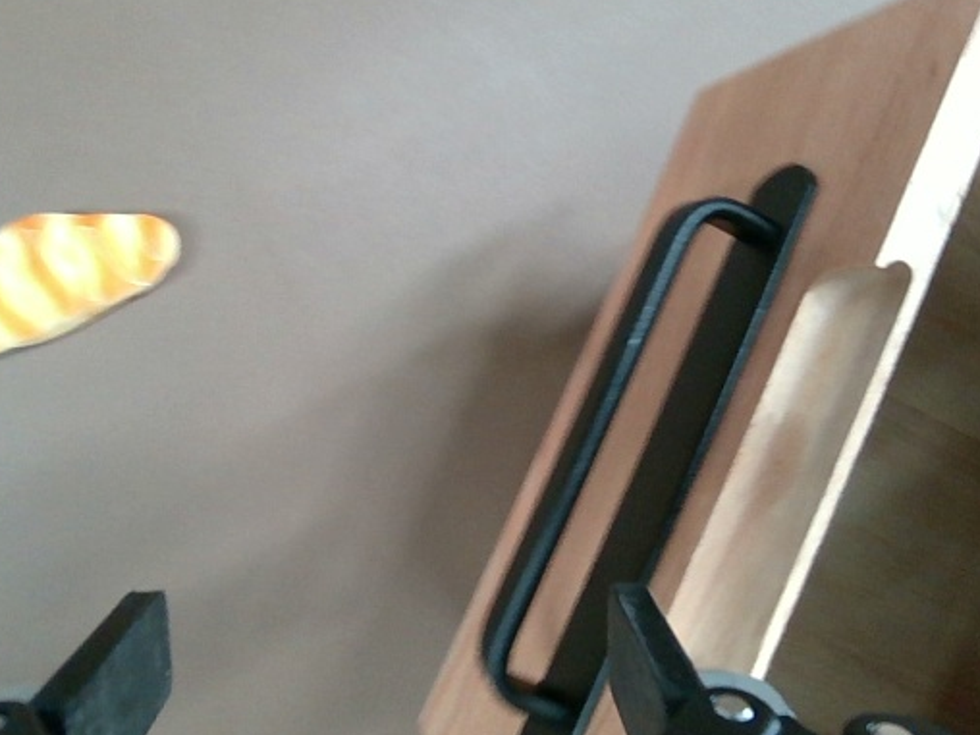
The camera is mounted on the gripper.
[request] How far should I advance the hand so its fingertips are level with the small orange bread roll? Reply in plain English.
[reply] It's 23.5 centimeters.
[request] How far should I advance the hand so its fingertips are level with the long black bar handle? Reply in plain English.
[reply] It's 7.6 centimeters.
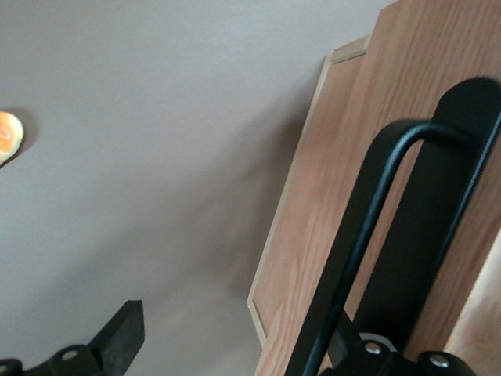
[request] How far should I advance the hand so its fingertips are level with the small orange bread roll? Reply in plain English.
[reply] It's 14.1 centimeters.
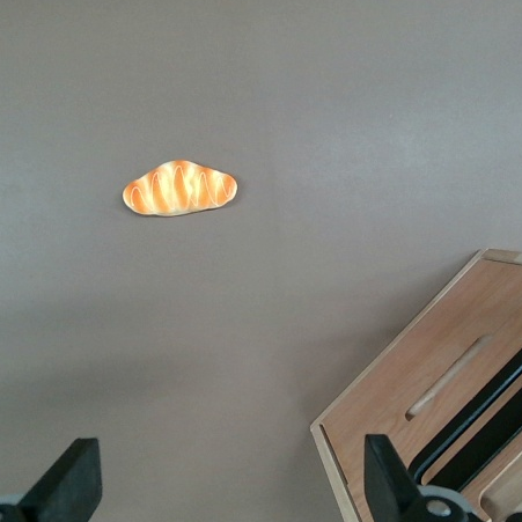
[request] How far should I advance the hand so its fingertips are level with the small orange bread roll? Reply in plain English.
[reply] It's 38.0 centimeters.
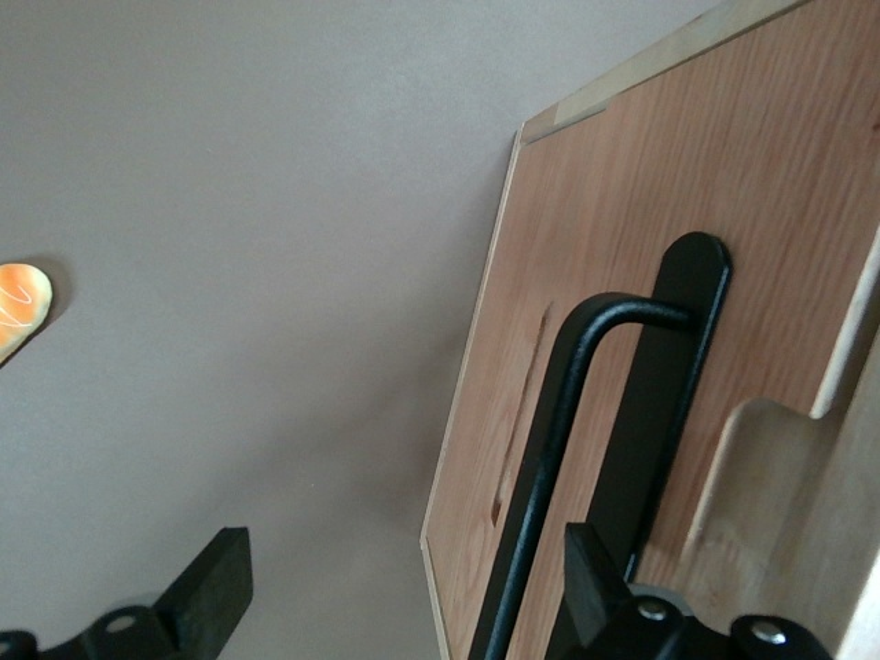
[request] How far should I advance the hand so its fingertips are level with the small orange bread roll? Reply in plain English.
[reply] It's 18.4 centimeters.
